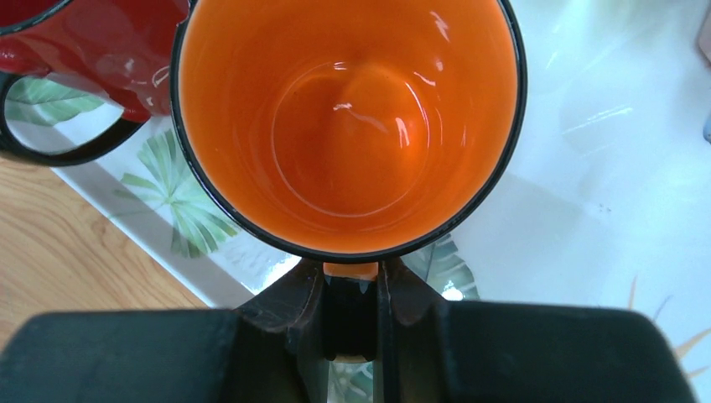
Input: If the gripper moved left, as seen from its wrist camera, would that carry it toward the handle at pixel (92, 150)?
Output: yes
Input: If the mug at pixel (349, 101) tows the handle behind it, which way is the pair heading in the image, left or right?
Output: right
